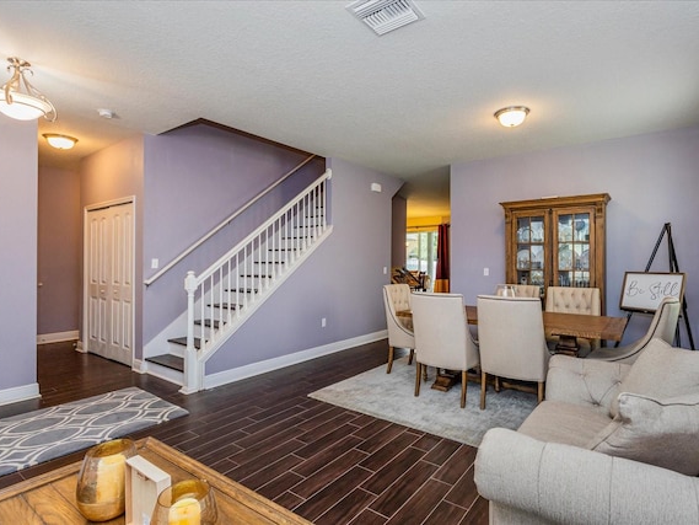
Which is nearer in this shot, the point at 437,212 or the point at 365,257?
the point at 365,257

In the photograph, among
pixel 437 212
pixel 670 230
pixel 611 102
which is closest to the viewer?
pixel 611 102

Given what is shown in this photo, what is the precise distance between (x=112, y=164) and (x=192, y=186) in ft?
3.69

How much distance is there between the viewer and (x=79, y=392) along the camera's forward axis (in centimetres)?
381

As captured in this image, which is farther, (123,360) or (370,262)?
(370,262)

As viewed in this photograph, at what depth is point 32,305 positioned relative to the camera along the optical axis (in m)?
3.77

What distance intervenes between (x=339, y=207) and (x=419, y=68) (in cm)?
292

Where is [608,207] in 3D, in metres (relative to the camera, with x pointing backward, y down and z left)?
(-4.67, -0.68, -3.20)

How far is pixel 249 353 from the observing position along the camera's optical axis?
4.40 m

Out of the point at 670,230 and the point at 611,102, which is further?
the point at 670,230

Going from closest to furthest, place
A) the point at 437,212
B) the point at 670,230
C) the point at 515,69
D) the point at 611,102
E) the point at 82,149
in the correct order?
the point at 515,69
the point at 611,102
the point at 670,230
the point at 82,149
the point at 437,212

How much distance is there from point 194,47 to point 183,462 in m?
2.66

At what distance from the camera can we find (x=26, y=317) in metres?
3.72

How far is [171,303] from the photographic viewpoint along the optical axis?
487cm

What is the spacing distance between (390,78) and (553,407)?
267 centimetres

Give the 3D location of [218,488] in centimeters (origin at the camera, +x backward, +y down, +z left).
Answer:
(-128, 75, 44)

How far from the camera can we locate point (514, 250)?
4.95 meters

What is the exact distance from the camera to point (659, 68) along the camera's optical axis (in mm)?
2941

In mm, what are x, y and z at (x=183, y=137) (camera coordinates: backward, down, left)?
(-4993, -1625, 2148)

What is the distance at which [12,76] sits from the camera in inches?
123

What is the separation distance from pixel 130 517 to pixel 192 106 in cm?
365

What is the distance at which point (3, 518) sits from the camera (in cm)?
115

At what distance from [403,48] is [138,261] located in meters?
3.87
